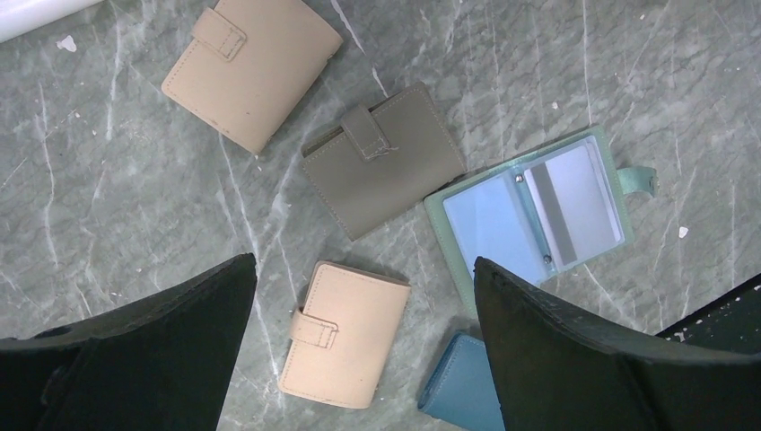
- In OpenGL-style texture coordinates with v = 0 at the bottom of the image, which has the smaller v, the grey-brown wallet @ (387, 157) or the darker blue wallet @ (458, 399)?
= the darker blue wallet
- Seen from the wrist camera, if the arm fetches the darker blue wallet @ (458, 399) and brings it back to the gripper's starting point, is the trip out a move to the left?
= no
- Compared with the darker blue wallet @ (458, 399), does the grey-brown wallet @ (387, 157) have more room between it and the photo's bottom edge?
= yes
